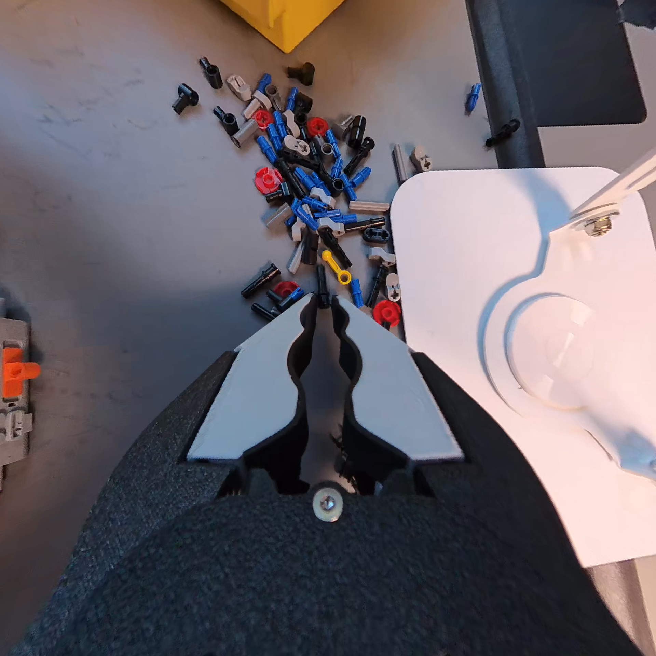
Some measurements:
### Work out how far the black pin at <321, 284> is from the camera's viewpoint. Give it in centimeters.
15.2 cm, roughly.

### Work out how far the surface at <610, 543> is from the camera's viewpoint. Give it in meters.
About 0.148 m.

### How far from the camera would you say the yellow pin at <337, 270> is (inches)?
About 6.1 in.

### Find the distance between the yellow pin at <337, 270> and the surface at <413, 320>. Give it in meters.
Close to 0.051 m.

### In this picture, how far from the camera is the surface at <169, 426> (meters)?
I'd estimate 0.071 m.

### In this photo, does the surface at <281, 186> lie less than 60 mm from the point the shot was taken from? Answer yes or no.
no

